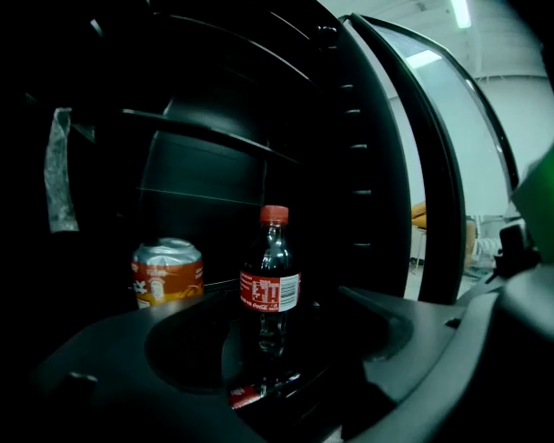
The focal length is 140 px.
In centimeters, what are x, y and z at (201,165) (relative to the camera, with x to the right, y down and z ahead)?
(-16.2, -12.1, 26.4)

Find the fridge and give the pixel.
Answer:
[217, 129]

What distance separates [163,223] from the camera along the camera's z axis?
0.714 feet

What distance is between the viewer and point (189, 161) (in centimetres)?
24.8

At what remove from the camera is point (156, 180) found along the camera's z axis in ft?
0.696

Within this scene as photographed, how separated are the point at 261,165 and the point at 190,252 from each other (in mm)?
306

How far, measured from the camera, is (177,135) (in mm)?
228

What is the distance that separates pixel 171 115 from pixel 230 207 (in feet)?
0.828

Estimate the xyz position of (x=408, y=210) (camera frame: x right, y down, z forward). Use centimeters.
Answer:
(15.0, -1.3, 11.9)

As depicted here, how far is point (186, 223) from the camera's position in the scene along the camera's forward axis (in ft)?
0.806

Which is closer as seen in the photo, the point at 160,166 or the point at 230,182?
the point at 160,166

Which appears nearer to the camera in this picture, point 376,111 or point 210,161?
point 376,111

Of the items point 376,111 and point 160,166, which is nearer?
point 376,111

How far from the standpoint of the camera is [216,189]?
0.931 feet

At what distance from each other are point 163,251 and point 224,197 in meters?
0.223

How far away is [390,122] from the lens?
129 millimetres

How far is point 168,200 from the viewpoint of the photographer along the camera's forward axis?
0.734ft

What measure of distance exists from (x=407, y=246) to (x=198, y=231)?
0.338 meters
